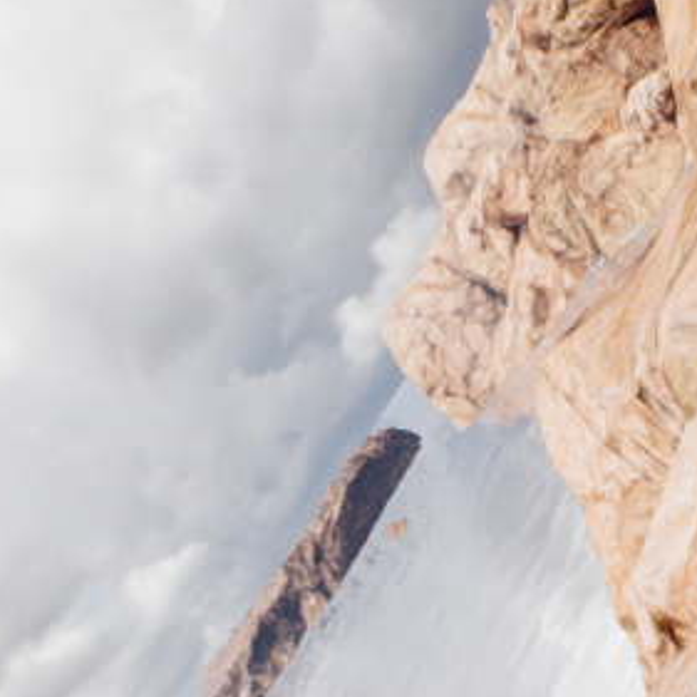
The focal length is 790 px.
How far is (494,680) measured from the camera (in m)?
70.0

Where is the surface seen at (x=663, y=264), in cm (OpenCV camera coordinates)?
(1062, -285, 2563)

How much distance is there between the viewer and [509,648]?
71.4 metres

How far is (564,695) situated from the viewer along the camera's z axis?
55354 millimetres

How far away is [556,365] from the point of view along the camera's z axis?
3405 centimetres

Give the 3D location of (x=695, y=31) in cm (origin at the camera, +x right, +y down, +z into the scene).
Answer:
(976, -876, 2193)

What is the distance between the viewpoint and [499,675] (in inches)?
2741

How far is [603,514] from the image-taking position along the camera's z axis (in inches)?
1385

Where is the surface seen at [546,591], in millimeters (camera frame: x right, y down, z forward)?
(18993, 23204, 71367)

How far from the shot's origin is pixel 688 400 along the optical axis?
62.3 ft

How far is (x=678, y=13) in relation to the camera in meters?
22.6

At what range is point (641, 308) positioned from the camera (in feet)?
84.9
